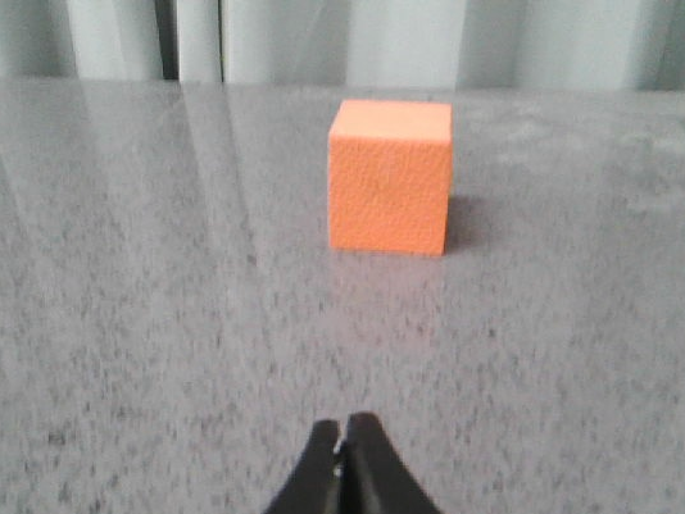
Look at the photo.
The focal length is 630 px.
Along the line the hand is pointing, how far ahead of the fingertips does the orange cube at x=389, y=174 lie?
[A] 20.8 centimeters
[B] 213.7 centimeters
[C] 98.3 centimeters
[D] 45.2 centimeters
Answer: [A] 20.8 centimeters
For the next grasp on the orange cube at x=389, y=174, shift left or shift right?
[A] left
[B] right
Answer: [B] right
